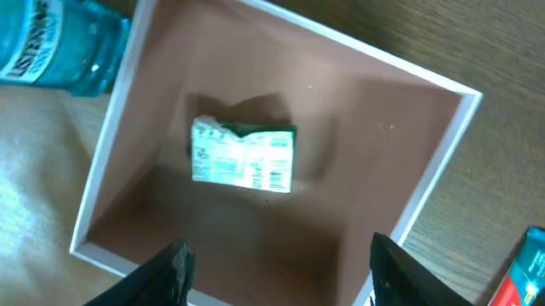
Is my end effector aligned on the container at [233, 60] inside 30mm?
A. No B. Yes

A

Estimate the vertical offset, in the end effector's frame, from the end-effector axis to the toothpaste tube.
A. down by 136mm B. up by 136mm

A

How far away from the fingertips is the teal bottle?
A. 48mm B. 97mm C. 197mm D. 23mm

C

What's the remaining forward stroke to the container at [233, 60]?
A. 380mm B. 183mm C. 790mm

B

What side-to-side motion aligns the claw with the toothpaste tube?
A. right by 223mm B. left by 223mm

A

how far till the fingertips are even with the toothpaste tube
A. 31mm B. 57mm C. 103mm

C

